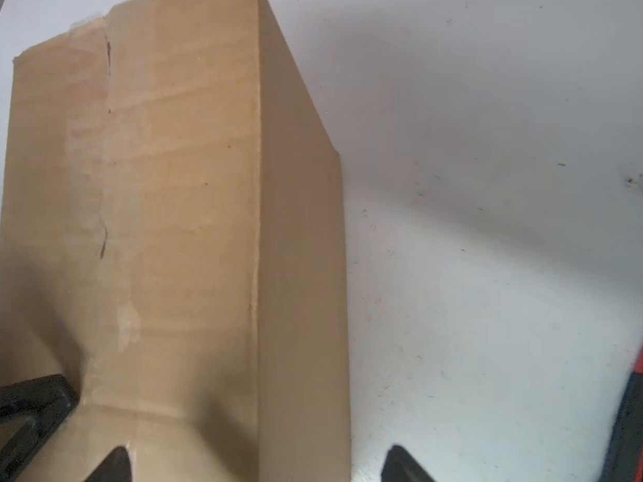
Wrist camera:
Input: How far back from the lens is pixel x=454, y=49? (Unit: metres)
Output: 0.278 m
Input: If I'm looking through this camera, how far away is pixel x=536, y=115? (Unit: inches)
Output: 10.2 in
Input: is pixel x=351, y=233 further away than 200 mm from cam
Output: yes
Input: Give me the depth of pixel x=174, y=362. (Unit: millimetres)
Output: 113 mm
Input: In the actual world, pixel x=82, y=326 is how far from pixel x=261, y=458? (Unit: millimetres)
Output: 82 mm
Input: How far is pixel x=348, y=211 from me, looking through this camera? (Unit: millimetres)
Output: 274 mm
